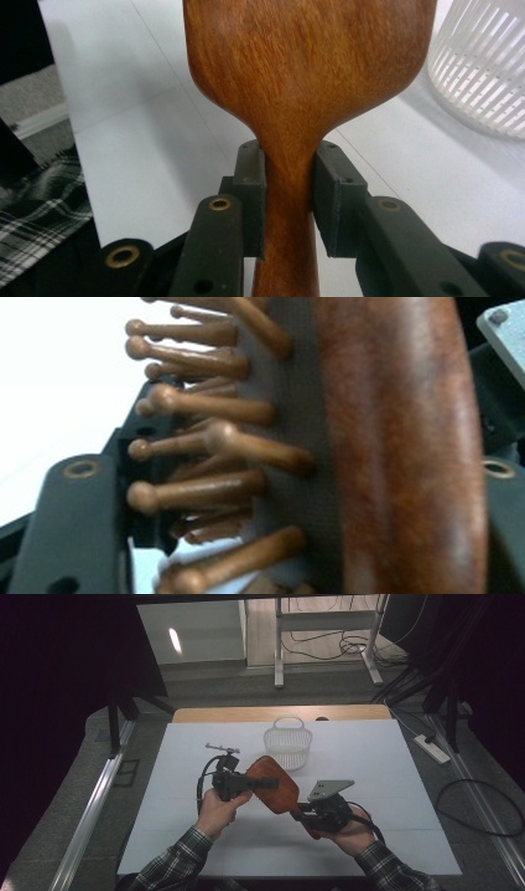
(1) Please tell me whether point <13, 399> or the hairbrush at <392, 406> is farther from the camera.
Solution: Point <13, 399>.
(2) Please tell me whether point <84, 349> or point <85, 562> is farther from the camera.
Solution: Point <84, 349>.
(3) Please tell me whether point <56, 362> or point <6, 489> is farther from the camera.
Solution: Point <56, 362>.
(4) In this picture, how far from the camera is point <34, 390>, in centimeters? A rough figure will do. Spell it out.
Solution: Twenty-three centimetres.
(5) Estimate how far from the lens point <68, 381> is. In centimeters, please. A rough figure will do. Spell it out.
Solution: Twenty-five centimetres.
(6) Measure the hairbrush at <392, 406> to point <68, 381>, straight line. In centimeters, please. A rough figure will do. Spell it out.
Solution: Twenty-five centimetres.
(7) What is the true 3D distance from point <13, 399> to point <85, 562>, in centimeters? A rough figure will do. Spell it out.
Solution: Twenty centimetres.
